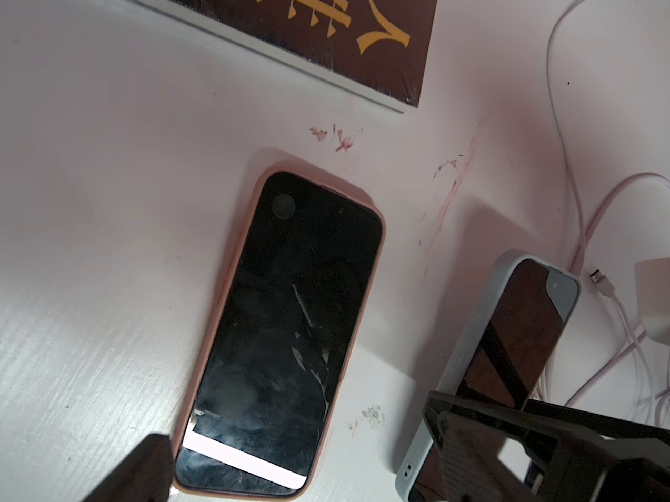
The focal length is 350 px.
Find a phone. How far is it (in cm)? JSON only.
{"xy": [278, 343], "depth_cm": 18.0}
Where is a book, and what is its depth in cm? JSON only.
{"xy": [327, 3], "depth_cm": 16.9}
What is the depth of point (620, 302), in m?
0.304
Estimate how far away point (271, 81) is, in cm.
17.6
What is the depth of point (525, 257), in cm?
20.0
